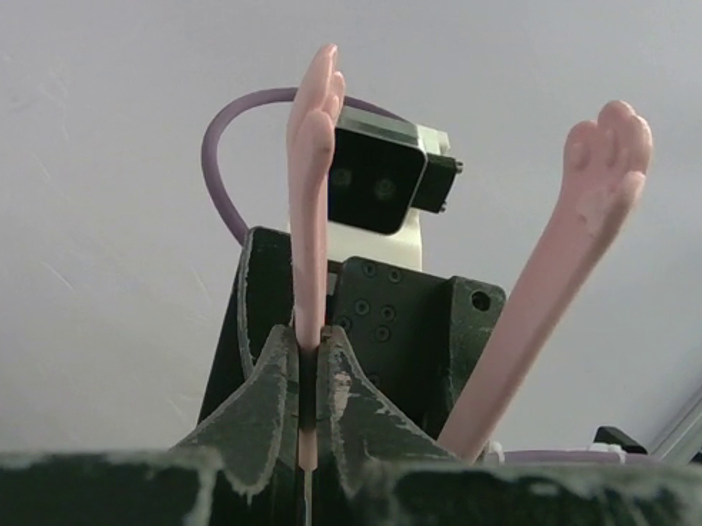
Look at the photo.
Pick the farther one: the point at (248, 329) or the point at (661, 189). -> point at (661, 189)
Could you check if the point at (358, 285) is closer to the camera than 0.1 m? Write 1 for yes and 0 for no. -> 0
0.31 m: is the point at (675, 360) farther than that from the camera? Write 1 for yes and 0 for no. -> 1
